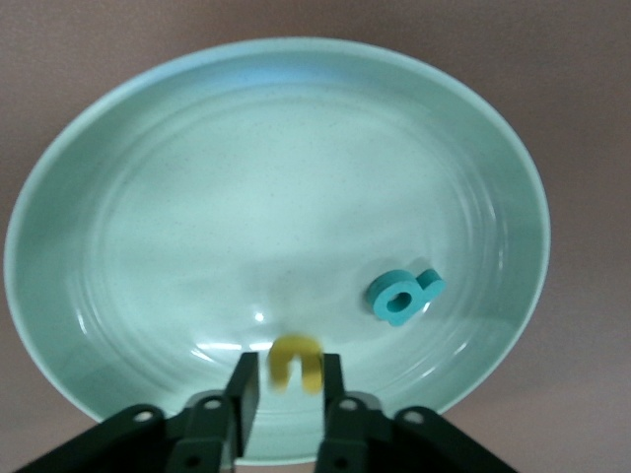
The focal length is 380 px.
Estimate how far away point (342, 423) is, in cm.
10.8
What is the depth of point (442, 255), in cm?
16.4
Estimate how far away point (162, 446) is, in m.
0.106
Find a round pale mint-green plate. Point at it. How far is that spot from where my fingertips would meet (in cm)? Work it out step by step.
Where the fingertips would meet: at (292, 376), depth ~ 16.4 cm
Round pale mint-green plate: at (118, 177), depth ~ 12.7 cm
Forward = object depth - fingertip depth = 12.7 - 16.4 = -3.7 cm
Right of the fingertips ~ -5.6 cm
Down from the fingertips ~ -8.0 cm
Straight-line distance = sqrt(forward**2 + right**2 + down**2) = sqrt((-3.7)**2 + (-5.6)**2 + (-8.0)**2) = 10.4 cm
